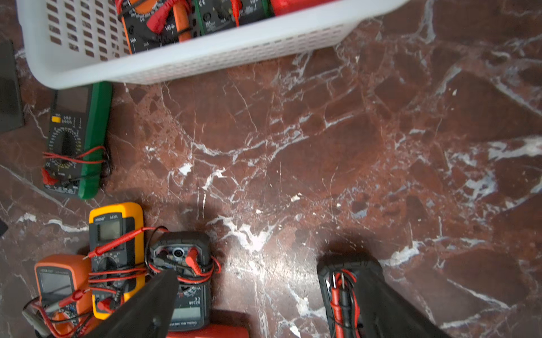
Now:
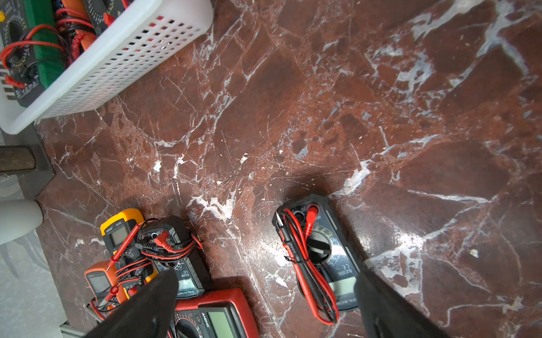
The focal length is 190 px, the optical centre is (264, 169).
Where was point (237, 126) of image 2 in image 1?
[299, 164]
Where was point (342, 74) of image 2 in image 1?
[420, 160]
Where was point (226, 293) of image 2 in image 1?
[231, 332]
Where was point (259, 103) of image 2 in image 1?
[331, 153]
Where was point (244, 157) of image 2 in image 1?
[296, 196]
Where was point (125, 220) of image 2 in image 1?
[123, 215]
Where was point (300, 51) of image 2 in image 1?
[388, 125]
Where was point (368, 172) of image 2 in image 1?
[417, 252]
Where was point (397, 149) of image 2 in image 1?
[448, 241]
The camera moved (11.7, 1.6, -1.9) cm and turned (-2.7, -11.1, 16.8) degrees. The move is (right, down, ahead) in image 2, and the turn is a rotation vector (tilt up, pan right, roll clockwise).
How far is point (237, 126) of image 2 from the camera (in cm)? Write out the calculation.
Match in image 1: (299, 164)
Lens distortion: small
With the camera's turn undone = (299, 164) rotated by (2.7, 11.1, -16.8) degrees = (334, 139)
Shift in x = 334 - 237 = 97 px
Pixels from centre = 334 - 264 = 70 px
Depth = (focal length * move right - pixels from centre * move ahead) / shift = (190 * 11.7 - 70 * (-1.9)) / 97 = (2223 - (-133)) / 97 = 2356 / 97 = 24.3 cm
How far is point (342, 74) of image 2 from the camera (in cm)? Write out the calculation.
Match in image 1: (420, 160)
Lens distortion: small, but non-square pixels can throw off triangulation
Estimated depth: about 18.7 cm
